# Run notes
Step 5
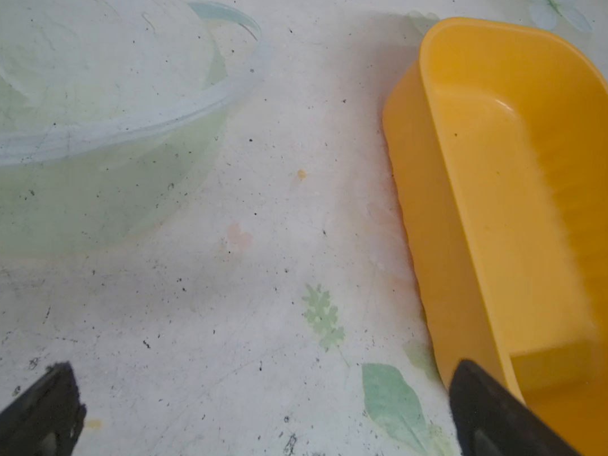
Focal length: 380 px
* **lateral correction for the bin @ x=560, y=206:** Right.
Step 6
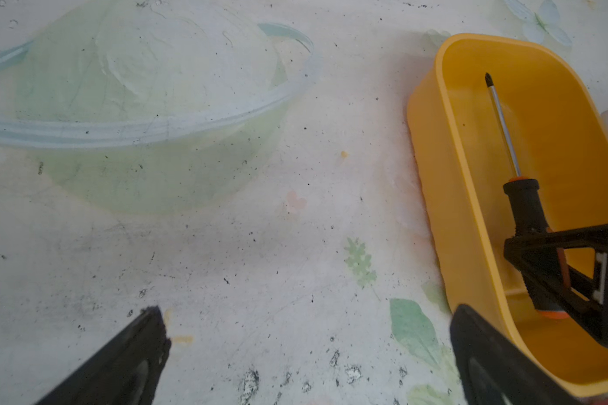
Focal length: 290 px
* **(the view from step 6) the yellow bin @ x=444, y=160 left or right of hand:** Right.
